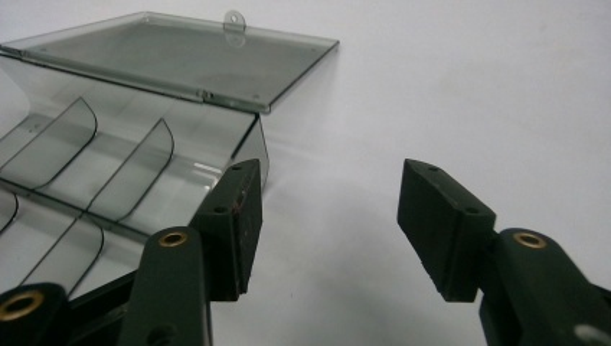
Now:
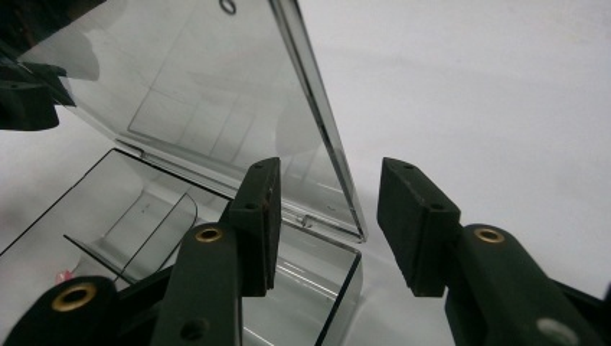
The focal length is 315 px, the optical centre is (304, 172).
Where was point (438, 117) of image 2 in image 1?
[345, 39]
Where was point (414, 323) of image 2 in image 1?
[317, 199]
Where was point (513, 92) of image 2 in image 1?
[409, 20]
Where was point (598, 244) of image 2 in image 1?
[469, 126]
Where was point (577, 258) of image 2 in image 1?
[453, 138]
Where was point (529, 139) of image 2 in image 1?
[420, 54]
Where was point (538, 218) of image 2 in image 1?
[425, 111]
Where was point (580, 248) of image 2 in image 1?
[455, 130]
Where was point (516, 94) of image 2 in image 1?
[411, 21]
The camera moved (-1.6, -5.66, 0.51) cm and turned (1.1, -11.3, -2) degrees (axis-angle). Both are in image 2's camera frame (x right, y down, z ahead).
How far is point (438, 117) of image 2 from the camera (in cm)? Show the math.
In image 1: (345, 39)
Lens distortion: small
Without the rotation = (345, 39) rotated by (-1.1, 11.3, 2) degrees = (415, 43)
Shift in y = 43 - 117 = -74 px
Pixels from centre = 43 - 172 = -129 px
Depth = (focal length * move down - pixels from centre * move ahead) / shift = (315 * (-5.66) - (-129) * 0.51) / (-74) = (-1782.9 - (-65.79)) / (-74) = -1717.11 / (-74) = 23.2 cm
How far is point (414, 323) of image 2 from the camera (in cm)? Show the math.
In image 1: (317, 199)
Lens distortion: small
Without the rotation = (317, 199) rotated by (-1.1, 11.3, 2) degrees = (380, 208)
Shift in y = 208 - 323 = -115 px
Pixels from centre = 208 - 172 = 36 px
Depth = (focal length * move down - pixels from centre * move ahead) / shift = (315 * (-5.66) - 36 * 0.51) / (-115) = (-1782.9 - 18.36) / (-115) = -1801.26 / (-115) = 15.7 cm
